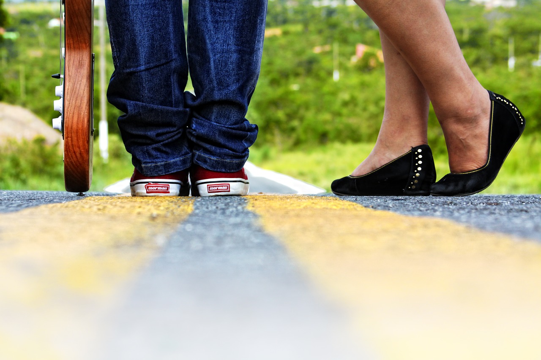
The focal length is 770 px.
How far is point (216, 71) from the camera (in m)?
1.080
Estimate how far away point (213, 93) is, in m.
1.078
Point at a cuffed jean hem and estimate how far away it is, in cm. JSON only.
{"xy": [218, 163], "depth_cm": 108.4}
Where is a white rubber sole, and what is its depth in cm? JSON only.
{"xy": [223, 187], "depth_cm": 109.4}
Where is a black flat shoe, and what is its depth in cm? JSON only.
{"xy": [497, 151], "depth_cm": 113.5}
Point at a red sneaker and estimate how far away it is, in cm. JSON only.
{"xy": [160, 184], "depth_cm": 107.9}
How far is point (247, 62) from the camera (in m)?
1.097
